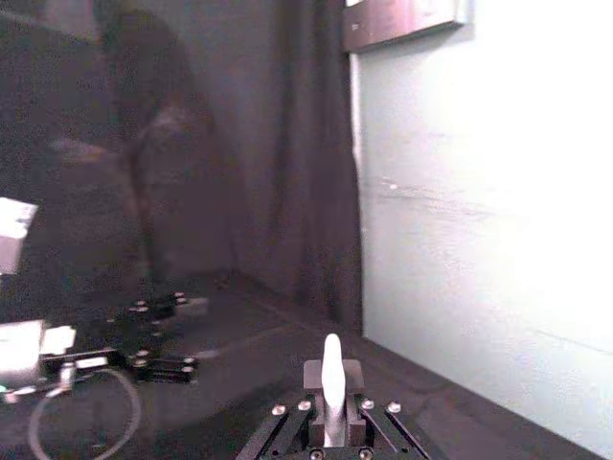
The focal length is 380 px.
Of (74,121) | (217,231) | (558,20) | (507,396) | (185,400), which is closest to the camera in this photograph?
(185,400)

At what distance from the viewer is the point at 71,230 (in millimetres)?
720

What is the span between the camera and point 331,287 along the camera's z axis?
0.939 meters

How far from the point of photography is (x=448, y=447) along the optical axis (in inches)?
14.24

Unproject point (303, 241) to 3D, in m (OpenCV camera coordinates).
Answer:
(-0.007, 0.027, 0.915)

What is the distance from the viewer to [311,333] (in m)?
0.578

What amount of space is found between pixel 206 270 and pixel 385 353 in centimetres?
49.9

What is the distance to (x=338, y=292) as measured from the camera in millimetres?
937

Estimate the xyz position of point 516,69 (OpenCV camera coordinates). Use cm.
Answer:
(33.9, -25.9, 60.1)

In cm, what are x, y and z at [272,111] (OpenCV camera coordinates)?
(-7.3, -26.0, 82.4)

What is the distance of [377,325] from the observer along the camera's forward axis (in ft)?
3.138

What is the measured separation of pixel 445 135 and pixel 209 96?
47.9 cm

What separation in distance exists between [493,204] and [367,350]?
361 millimetres

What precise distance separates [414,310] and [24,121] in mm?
847

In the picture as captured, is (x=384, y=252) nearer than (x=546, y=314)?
No

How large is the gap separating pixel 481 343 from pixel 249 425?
53.2cm

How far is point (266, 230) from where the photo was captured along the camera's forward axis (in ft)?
2.917

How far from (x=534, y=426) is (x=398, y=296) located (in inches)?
20.21

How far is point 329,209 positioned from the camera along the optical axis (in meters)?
0.895

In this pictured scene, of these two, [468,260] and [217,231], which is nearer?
[468,260]

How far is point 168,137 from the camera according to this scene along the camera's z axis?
760mm

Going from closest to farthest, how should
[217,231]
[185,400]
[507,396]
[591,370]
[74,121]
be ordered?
[185,400], [591,370], [74,121], [507,396], [217,231]
